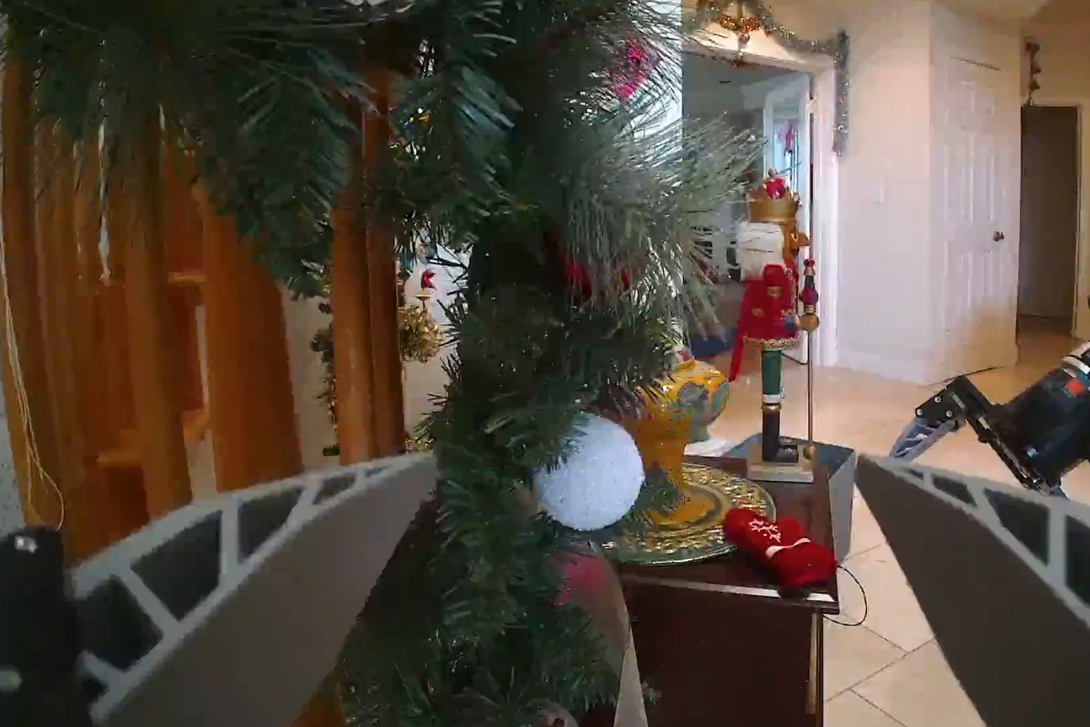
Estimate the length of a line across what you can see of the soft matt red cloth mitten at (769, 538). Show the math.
Real span: about 10.9 cm
Endpoints: (735, 509), (822, 582)
Span in the image = sqrt((822 - 735)^2 + (582 - 509)^2) = 114 px
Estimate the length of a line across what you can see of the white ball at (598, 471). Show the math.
Real span: about 6.7 cm
Endpoints: (559, 522), (628, 434)
Span in the image = sqrt((628 - 559)^2 + (522 - 434)^2) = 112 px
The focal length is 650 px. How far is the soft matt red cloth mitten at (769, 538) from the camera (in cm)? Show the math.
Distance from the camera = focal length * real span / span in the image = 650 * 10.9 / 114 = 62.1 cm
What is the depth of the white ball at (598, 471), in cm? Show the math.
Distance from the camera = focal length * real span / span in the image = 650 * 6.7 / 112 = 38.9 cm
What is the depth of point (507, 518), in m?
0.313
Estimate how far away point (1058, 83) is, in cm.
462.8
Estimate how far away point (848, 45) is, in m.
3.999
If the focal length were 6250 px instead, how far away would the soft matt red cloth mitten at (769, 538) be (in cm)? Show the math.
Distance from the camera = focal length * real span / span in the image = 6250 * 10.9 / 114 = 597.6 cm
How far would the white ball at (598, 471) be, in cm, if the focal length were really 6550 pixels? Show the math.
Distance from the camera = focal length * real span / span in the image = 6550 * 6.7 / 112 = 391.8 cm
